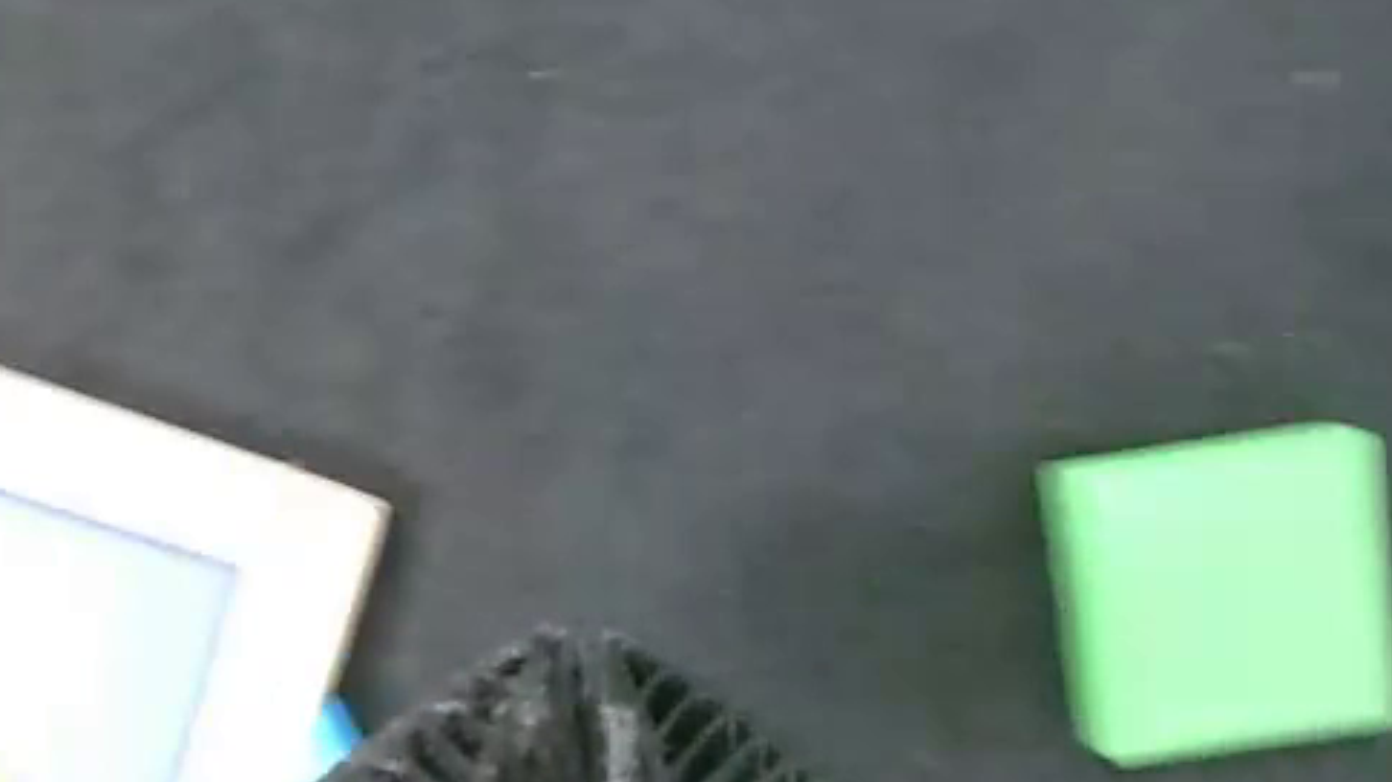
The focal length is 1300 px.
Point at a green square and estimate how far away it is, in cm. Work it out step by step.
Pixel: (1223, 587)
Edges: (1206, 438), (1250, 751)
Size in the image = sqrt((1250 - 1206)**2 + (751 - 438)**2) = 316 px
Physical size ~ 3.7 cm
Distance = focal length * physical size / size in the image = 1300 * 3.7 / 316 = 15.2 cm
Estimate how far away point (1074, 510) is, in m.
0.15
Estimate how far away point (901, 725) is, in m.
0.16
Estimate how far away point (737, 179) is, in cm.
15.2
